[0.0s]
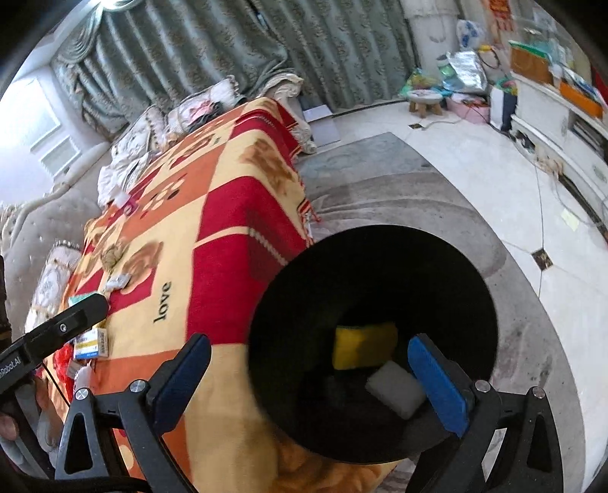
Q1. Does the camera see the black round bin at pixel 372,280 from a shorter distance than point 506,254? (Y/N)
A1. Y

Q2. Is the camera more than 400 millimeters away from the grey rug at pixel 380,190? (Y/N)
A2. Y

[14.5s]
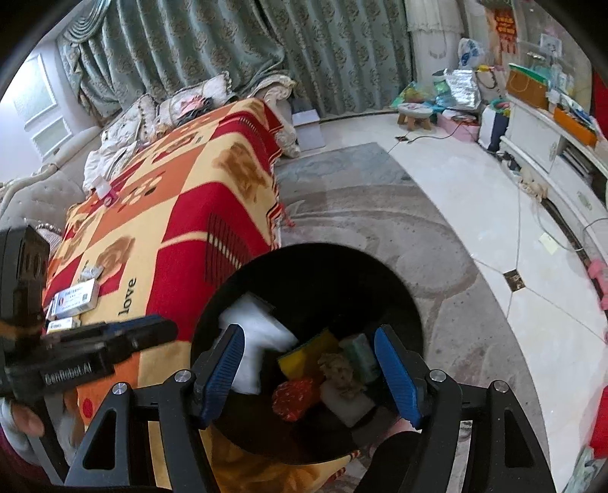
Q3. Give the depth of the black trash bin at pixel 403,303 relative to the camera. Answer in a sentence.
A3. The depth of the black trash bin at pixel 403,303 is 185 millimeters.

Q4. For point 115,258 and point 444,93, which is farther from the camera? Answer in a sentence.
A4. Comparing how far point 115,258 and point 444,93 are from the camera, the farther is point 444,93.

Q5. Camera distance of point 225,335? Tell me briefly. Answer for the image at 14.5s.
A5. Point 225,335 is at a depth of 104 millimeters.

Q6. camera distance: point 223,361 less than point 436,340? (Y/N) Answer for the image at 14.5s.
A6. Y

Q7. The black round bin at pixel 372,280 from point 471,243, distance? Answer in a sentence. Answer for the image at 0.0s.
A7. The distance from the black round bin at pixel 372,280 to point 471,243 is 643 millimeters.

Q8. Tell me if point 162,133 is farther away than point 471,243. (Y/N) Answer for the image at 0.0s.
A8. Y

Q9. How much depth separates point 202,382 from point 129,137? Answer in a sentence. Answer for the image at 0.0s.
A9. The depth offset of point 129,137 relative to point 202,382 is 1223 millimeters.

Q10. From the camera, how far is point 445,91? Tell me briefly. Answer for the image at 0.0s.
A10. The scene depth at point 445,91 is 1100 millimeters.

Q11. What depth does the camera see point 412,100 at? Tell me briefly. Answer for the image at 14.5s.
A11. The range from the camera to point 412,100 is 1340 millimeters.

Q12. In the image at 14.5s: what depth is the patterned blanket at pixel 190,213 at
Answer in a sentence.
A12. Along the camera's viewing axis, the patterned blanket at pixel 190,213 is 302 millimeters out.

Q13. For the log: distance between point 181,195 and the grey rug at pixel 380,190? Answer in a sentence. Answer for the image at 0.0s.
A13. Measured in 3D, the distance from point 181,195 to the grey rug at pixel 380,190 is 789 millimeters.

